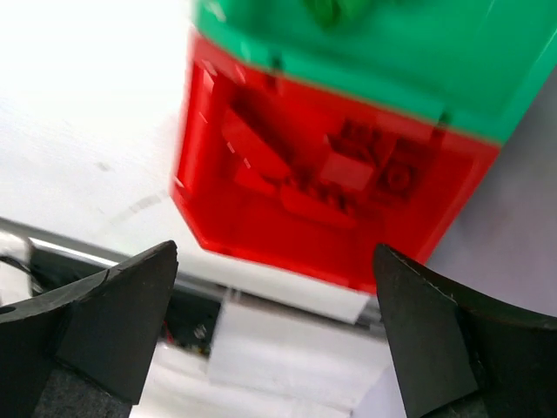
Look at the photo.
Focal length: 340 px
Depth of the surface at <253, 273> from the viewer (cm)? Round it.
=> approx. 34 cm
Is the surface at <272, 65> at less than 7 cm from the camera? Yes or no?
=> no
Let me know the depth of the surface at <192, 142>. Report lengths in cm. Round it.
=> approx. 23 cm
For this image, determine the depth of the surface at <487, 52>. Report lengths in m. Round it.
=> approx. 0.20 m
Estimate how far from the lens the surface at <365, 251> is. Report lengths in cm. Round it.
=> approx. 25 cm
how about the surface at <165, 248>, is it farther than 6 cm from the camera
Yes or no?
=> yes
